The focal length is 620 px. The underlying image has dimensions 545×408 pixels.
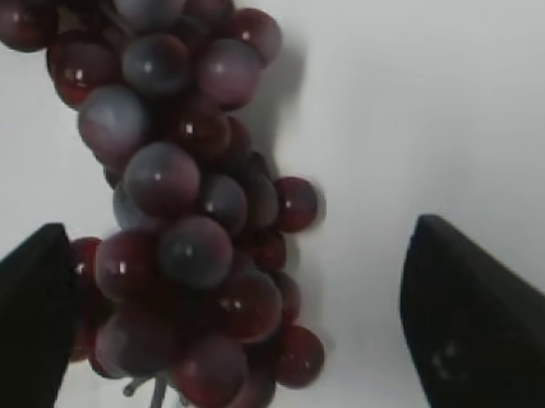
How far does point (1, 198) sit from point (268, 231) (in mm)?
92

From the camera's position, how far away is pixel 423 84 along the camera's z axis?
19.8 cm

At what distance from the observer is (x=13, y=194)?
20.5 centimetres

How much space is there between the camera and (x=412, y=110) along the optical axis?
199mm

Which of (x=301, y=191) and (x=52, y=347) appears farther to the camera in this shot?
(x=301, y=191)

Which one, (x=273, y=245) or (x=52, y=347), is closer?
(x=52, y=347)

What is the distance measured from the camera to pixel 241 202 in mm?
156

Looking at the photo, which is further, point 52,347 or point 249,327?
point 249,327

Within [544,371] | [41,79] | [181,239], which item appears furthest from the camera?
[41,79]

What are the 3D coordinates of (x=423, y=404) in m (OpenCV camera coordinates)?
(0.048, 0.064, 0.211)

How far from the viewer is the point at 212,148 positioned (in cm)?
15.3

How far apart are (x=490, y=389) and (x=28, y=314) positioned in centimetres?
6.8

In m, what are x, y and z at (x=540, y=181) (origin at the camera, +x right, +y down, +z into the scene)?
(0.084, -0.007, 0.201)

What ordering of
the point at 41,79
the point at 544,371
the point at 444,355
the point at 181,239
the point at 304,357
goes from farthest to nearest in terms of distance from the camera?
1. the point at 41,79
2. the point at 304,357
3. the point at 181,239
4. the point at 444,355
5. the point at 544,371

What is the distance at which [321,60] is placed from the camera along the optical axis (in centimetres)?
19.7

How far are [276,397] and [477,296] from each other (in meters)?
0.13

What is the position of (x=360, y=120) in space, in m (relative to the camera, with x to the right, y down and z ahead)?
(0.028, -0.027, 0.200)

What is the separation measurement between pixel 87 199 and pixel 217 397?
90 mm

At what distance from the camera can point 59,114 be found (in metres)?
0.20

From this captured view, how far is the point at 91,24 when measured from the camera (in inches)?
6.38

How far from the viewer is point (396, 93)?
198mm

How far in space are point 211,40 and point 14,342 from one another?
0.310ft

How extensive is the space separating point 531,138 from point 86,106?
13.6 centimetres
